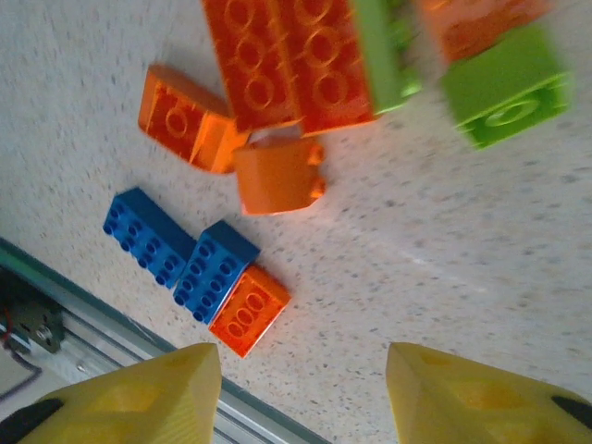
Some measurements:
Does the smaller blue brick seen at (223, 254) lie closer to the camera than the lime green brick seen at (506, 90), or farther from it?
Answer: Farther.
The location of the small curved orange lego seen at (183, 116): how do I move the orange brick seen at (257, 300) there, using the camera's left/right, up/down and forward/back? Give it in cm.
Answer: 3.2 cm left / 10.0 cm up / 4.5 cm back.
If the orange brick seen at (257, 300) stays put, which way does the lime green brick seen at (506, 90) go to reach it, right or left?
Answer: Left.
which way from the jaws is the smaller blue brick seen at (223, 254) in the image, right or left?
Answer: Left.
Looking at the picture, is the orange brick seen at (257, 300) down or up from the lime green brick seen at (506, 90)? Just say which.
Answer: Down.
